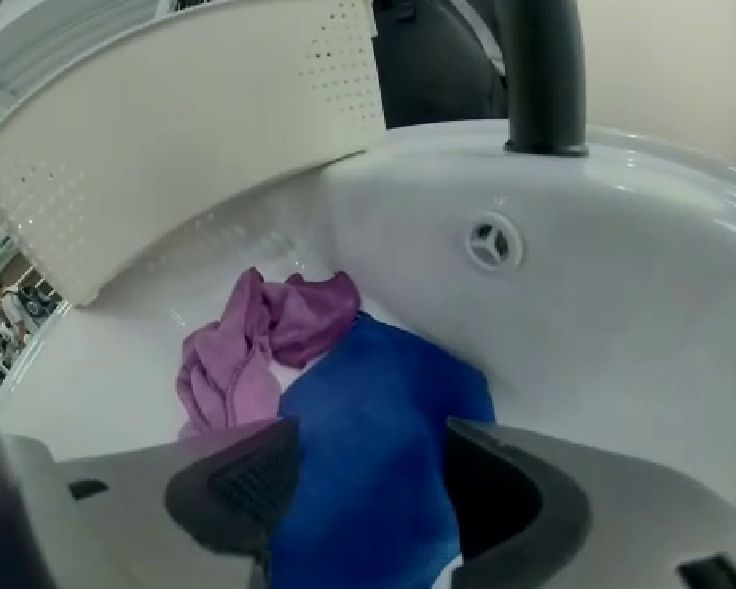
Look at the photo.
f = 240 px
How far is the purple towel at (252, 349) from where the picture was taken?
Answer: ~148 millimetres
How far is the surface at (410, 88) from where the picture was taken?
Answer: ~284 millimetres
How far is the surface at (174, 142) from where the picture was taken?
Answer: ~119 millimetres
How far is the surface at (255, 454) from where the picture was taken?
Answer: ~60 millimetres
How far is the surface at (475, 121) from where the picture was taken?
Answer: ~168 millimetres
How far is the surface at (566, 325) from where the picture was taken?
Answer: ~81 millimetres
